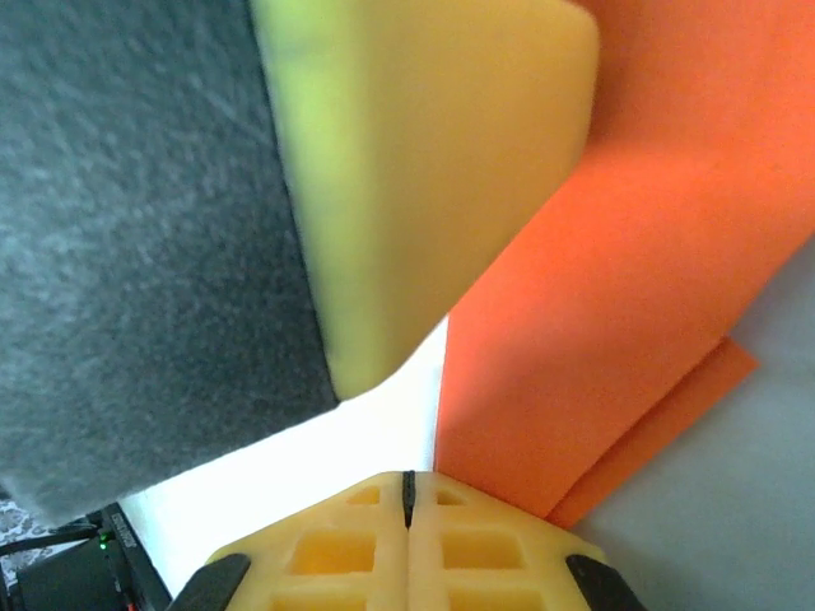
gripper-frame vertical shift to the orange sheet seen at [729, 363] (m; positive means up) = 0.043
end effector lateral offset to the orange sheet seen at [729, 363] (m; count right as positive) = 0.035
